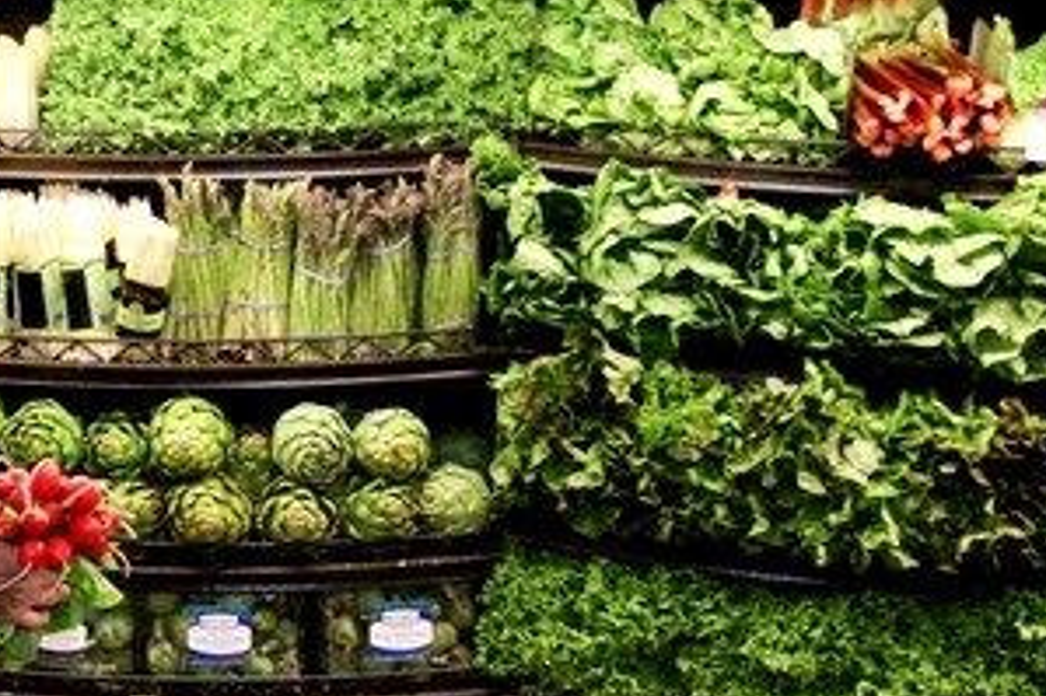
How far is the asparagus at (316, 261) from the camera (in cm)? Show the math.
Edge pixels: (324, 186), (315, 356)
True span ≈ 35.0 cm
Apparent span = √((324 - 315)² + (356 - 186)²) = 170 px
Focal length ≈ 2030 px
Distance from the camera = focal length · true span / apparent span = 2030 · 35.0 / 170 = 417.9 cm
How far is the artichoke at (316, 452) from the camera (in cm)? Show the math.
Edge pixels: (314, 402), (314, 488)
True span ≈ 17.5 cm
Apparent span = 488 - 402 = 86 px
Distance from the camera = focal length · true span / apparent span = 2030 · 17.5 / 86 = 413.1 cm
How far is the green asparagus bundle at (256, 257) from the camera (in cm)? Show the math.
Edge pixels: (273, 181), (254, 351)
True span ≈ 35.1 cm
Apparent span = √((273 - 254)² + (351 - 181)²) = 171 px
Distance from the camera = focal length · true span / apparent span = 2030 · 35.1 / 171 = 416.7 cm
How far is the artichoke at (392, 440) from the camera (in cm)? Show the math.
Edge pixels: (352, 444), (432, 445)
True span ≈ 16.3 cm
Apparent span = √((432 - 352)² + (445 - 444)²) = 80 px
Distance from the camera = focal length · true span / apparent span = 2030 · 16.3 / 80 = 413.6 cm
